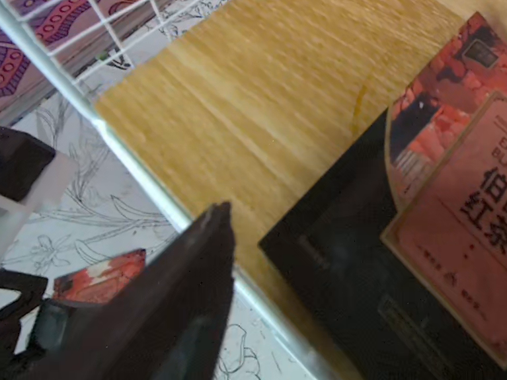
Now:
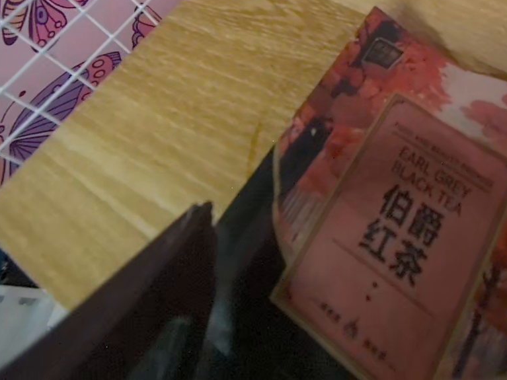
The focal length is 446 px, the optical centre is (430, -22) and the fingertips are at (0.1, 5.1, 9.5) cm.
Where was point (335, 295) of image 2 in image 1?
[438, 247]
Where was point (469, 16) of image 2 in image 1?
out of view
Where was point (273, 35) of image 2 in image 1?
[375, 12]
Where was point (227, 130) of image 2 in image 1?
[333, 84]
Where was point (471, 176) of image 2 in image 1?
out of view
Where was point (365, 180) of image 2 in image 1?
[469, 157]
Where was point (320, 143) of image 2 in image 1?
[427, 116]
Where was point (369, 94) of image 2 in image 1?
[472, 85]
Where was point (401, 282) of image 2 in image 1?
[494, 249]
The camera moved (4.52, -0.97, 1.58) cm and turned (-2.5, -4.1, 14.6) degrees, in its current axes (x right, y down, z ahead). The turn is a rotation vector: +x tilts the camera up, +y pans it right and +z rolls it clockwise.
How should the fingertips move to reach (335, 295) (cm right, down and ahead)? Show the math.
Match in image 1: (438, 247)
Lens distortion: small
With the camera's turn undone = (438, 247) rotated by (2.5, 4.1, -14.6) degrees = (533, 209)
Parallax in x = 533 - 335 = 198 px
Pixels from centre = 533 - 430 = 103 px
Depth = (focal length * move right - pixels from centre * move ahead) / parallax = (446 * 4.52 - 103 * 1.58) / 198 = (2015.92 - 162.74) / 198 = 1853.18 / 198 = 9.4 cm
Right of the camera: about -2.0 cm
Down from the camera: about 6.2 cm
Offset = (right, down, depth) - fingertips = (-2.0, 6.2, 9.4) - (0.1, 5.1, 9.5) = (-2.1, 1.1, -0.1) cm
Would closing now pinch that exact spot? maybe
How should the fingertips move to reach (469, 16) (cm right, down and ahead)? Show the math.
Match in image 1: out of view, so can't triangulate
Depth: about 14.1 cm
Right of the camera = (x - centre x) * depth / focal length = (469 - 430) * 14.1 / 446 = 1.2 cm
Down from the camera = (y - centre y) * depth / focal length = (16 - (-22)) * 14.1 / 446 = 1.2 cm
Offset = (right, down, depth) - fingertips = (1.2, 1.2, 14.1) - (0.1, 5.1, 9.5) = (1.1, -3.9, 4.6) cm
Would closing now pinch that exact spot? no
